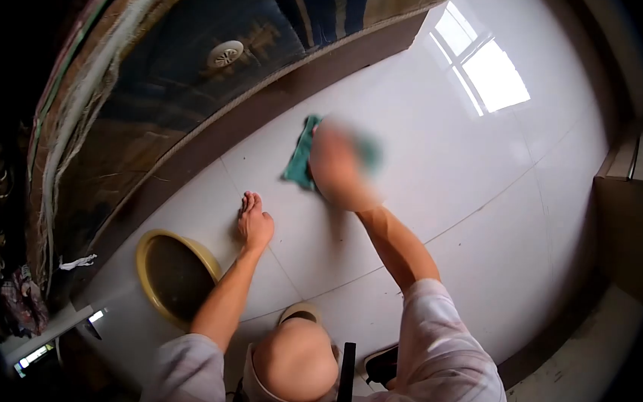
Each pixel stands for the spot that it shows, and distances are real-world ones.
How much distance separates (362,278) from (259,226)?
303 mm

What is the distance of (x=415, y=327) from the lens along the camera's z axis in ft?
0.892

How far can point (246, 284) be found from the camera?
1.350ft

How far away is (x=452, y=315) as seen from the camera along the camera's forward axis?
255 millimetres

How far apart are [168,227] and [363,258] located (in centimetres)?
58.4

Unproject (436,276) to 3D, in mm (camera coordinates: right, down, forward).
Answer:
(193, 128, 342)

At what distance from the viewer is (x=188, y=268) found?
56.5 centimetres

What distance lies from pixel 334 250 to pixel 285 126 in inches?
12.86

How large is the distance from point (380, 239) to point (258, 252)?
246 millimetres

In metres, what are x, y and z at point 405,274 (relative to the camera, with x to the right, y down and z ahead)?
(0.140, 0.122, 0.353)

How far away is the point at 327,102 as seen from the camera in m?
0.541

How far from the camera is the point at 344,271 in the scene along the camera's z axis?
0.575 meters

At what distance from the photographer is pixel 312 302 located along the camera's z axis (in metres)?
0.602

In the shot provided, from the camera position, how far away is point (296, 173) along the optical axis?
53.8 cm

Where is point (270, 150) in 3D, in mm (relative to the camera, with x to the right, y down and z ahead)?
(-125, -125, 550)

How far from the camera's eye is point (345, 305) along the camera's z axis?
592mm
